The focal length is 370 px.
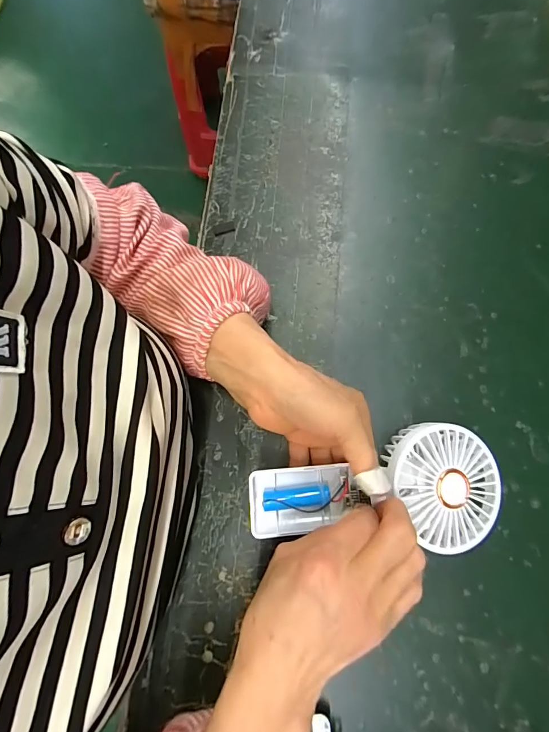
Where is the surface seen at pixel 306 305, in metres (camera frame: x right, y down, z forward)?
(0.033, -0.062, 0.354)

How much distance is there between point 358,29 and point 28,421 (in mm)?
559

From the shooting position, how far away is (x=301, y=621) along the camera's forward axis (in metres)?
0.205

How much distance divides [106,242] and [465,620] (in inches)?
15.62

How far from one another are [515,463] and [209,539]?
0.870ft

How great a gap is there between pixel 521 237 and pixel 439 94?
7.80 inches

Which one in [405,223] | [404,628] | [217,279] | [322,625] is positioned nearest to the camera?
[322,625]

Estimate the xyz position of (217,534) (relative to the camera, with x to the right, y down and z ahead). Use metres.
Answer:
(-0.044, 0.137, 0.327)

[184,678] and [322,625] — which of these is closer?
[322,625]

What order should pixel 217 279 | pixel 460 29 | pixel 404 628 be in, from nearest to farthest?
pixel 217 279, pixel 404 628, pixel 460 29

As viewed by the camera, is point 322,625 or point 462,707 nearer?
point 322,625

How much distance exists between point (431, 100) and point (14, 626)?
0.550 meters

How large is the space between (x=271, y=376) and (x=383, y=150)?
12.15 inches

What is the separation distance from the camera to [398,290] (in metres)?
0.349

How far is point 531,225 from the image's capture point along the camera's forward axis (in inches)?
13.58

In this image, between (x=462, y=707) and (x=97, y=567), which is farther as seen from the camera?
(x=462, y=707)

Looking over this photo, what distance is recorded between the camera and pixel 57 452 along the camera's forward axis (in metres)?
0.187

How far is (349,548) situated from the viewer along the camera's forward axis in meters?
0.216

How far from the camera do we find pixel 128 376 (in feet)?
0.737

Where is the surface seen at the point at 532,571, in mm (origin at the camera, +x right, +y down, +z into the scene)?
(207, 159, 296)

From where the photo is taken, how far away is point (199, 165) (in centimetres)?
119.7

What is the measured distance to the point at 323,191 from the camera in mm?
377

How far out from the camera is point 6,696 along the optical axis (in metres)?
0.183
